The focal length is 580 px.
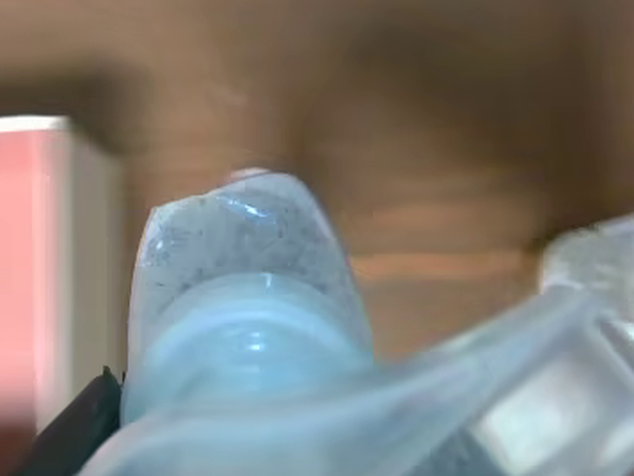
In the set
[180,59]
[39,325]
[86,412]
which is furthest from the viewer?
[180,59]

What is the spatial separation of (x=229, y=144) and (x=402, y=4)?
0.430 ft

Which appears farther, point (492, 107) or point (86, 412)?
point (492, 107)

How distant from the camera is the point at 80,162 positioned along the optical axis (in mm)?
254

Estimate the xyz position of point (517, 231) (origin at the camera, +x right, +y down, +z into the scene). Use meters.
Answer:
(0.108, -0.004, 0.328)

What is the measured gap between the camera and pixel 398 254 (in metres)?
0.326

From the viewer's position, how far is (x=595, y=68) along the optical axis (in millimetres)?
339

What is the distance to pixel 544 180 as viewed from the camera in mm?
332

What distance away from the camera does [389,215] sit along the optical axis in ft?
1.075

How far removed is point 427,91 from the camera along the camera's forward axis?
33.5 cm

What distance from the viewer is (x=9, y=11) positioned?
13.15 inches

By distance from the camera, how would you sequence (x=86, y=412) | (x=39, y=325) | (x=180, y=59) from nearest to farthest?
(x=86, y=412) → (x=39, y=325) → (x=180, y=59)

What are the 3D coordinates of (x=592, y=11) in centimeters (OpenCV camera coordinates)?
(15.7, -13.0, 34.2)

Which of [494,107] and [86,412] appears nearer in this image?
[86,412]

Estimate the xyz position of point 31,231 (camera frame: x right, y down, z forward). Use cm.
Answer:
(-16.5, -0.3, 31.7)

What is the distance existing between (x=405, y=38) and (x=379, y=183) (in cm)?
8.8

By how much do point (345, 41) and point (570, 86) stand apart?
0.129 m

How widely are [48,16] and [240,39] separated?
0.121m

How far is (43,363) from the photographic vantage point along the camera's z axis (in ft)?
1.014

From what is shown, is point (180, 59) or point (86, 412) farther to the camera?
point (180, 59)

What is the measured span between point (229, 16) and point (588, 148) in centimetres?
21.8

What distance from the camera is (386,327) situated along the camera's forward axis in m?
0.321

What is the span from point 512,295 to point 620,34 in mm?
162
